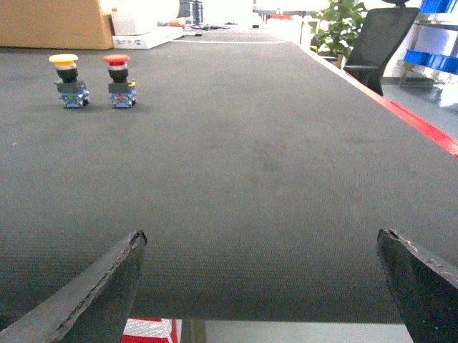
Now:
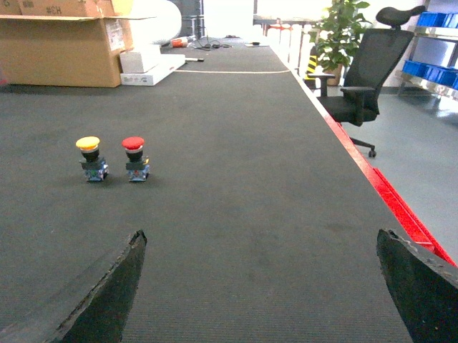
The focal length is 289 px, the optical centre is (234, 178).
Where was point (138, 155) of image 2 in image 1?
[123, 74]
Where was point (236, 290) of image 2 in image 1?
[236, 189]
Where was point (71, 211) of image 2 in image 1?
[41, 128]
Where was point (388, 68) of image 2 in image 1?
[392, 47]
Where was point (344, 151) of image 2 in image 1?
[356, 89]
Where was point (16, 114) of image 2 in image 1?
out of view
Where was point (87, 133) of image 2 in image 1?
hidden
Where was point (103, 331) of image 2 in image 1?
on the gripper
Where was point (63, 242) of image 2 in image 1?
[26, 151]
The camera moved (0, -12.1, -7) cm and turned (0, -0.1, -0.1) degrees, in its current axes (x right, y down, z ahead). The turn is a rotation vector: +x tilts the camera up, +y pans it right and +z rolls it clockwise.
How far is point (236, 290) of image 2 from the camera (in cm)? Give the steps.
In image 1: (236, 189)
Lens distortion: small
Without the rotation = (236, 189) rotated by (0, 0.1, 0.1) degrees = (236, 189)
Parallax in y = 189 − 290 = -101 px
Pixels from centre = 189 − 178 = 11 px
Depth = (focal length × move down − pixels from centre × move ahead) / parallax = (289 × (-12.1) − 11 × (-7)) / (-101) = (-3496.9 − (-77)) / (-101) = -3419.9 / (-101) = 33.9 cm
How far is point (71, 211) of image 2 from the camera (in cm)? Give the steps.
In image 1: (41, 128)
Lens distortion: small
Without the rotation = (41, 128) rotated by (0, 0.1, 0.1) degrees = (42, 128)
Parallax in y = 128 − 211 = -83 px
Pixels from centre = 128 − 178 = -50 px
Depth = (focal length × move down − pixels from centre × move ahead) / parallax = (289 × (-12.1) − (-50) × (-7)) / (-83) = (-3496.9 − 350) / (-83) = -3846.9 / (-83) = 46.3 cm
